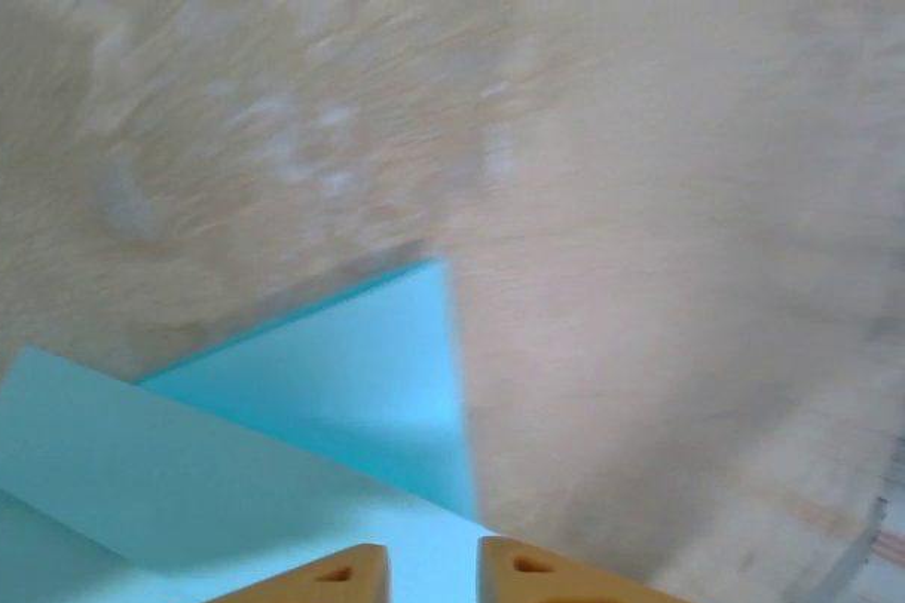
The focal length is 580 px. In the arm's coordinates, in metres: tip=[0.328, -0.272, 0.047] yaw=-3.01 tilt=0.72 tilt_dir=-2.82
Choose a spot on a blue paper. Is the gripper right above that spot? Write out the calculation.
Blue paper: at (351, 377)
Where the gripper would land: (332, 489)
Gap right in the image ≈ 0.003 m
Gap up in the image ≈ 0.024 m
Image right, in the arm's axes = (cos(yaw), sin(yaw)) = (cos(-3.01), sin(-3.01)) = (-0.991, -0.131)
Image up, in the arm's axes = (-sin(yaw), cos(yaw)) = (0.131, -0.991)
Move = gap right × image right + gap up × image up = 0.003 × (-0.991, -0.131) + 0.024 × (0.131, -0.991) = (0.000, -0.024) m
New position = tip + move = (0.328, -0.272) + (0.000, -0.024) = (0.328, -0.296) m
Distance to move = √(0.000² + (-0.024)²) = 0.024 m
Lined up (within 0.02 m)? 0.024 ≥ 0.02, so no
